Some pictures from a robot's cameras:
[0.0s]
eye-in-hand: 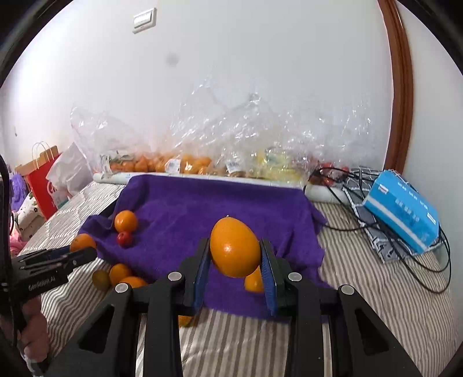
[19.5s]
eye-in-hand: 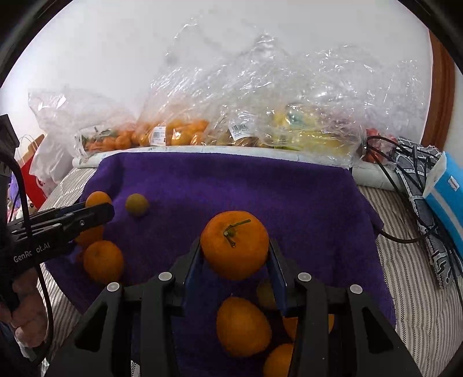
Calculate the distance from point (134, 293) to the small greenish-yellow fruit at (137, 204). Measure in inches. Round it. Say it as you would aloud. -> five inches
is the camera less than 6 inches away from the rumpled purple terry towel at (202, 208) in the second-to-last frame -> no
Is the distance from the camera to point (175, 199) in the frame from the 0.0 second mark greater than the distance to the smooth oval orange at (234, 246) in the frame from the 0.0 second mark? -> yes
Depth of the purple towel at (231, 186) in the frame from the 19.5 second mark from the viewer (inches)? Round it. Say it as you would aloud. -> eight inches
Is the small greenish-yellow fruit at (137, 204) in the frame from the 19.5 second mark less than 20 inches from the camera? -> yes
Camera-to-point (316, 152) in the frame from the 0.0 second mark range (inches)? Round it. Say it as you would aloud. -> thirteen inches
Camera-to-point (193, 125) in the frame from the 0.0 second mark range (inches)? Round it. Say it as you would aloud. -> sixteen inches
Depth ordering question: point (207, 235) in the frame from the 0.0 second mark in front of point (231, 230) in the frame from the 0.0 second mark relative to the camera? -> no
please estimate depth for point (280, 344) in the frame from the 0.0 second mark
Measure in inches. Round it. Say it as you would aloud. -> five inches
